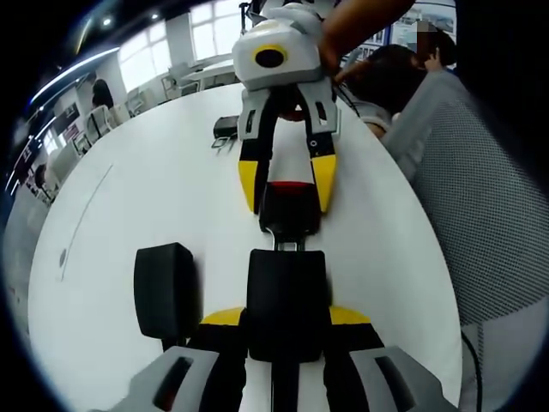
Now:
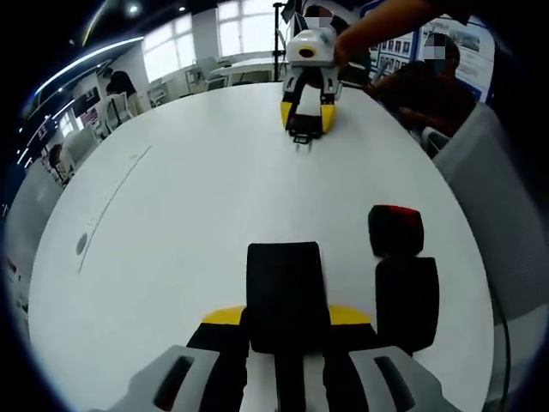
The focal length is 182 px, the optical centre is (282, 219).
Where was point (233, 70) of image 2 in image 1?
[204, 74]
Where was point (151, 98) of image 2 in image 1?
[129, 108]
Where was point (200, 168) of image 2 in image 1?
[141, 179]
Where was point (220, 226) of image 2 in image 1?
[145, 228]
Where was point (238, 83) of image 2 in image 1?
[210, 86]
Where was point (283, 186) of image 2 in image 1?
[196, 187]
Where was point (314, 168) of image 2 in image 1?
[229, 165]
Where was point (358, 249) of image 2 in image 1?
[251, 241]
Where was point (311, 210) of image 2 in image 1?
[213, 206]
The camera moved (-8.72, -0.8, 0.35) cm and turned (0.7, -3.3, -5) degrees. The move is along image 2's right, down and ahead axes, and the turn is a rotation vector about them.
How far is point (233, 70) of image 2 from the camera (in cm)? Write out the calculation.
Same point in image 1: (204, 74)
Lens distortion: too large to triangulate
Estimated depth: about 130.1 cm
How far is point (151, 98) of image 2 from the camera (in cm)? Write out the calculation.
Same point in image 1: (129, 108)
Lens distortion: too large to triangulate
Estimated depth: about 230.2 cm
